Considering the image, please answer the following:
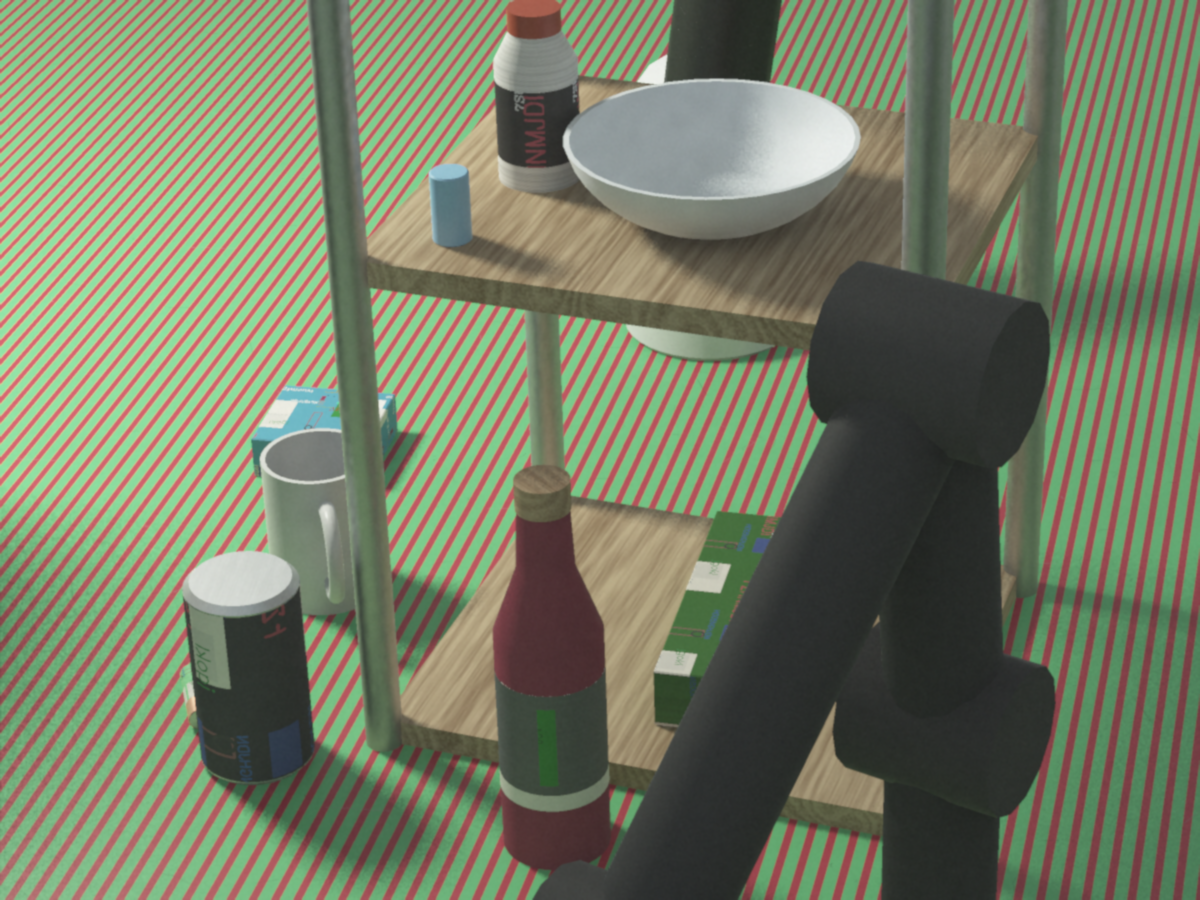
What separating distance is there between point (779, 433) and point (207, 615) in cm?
53.3

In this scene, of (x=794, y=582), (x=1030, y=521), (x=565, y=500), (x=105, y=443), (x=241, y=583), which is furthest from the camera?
(x=105, y=443)

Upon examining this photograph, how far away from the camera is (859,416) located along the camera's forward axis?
50.83 inches

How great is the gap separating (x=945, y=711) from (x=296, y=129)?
1288 millimetres

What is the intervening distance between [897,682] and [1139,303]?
0.896m

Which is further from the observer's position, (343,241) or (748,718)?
(343,241)

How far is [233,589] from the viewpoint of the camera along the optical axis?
1686 mm

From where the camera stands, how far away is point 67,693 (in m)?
1.818

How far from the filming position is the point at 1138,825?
1675mm

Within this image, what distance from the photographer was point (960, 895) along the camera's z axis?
4.757ft

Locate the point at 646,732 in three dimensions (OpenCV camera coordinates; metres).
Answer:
(0.027, 0.163, 1.739)

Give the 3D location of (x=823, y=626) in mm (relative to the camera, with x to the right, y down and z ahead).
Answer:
(95, 75, 1289)

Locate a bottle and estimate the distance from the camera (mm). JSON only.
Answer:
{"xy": [550, 688], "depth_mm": 1595}

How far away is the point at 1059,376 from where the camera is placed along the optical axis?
2.130 metres

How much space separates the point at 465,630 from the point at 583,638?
258 millimetres

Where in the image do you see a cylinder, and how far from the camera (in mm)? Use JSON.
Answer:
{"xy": [450, 205], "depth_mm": 1607}

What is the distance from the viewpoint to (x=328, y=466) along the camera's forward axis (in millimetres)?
1909

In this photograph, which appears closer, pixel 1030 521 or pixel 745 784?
pixel 745 784

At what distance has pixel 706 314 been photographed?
1550mm
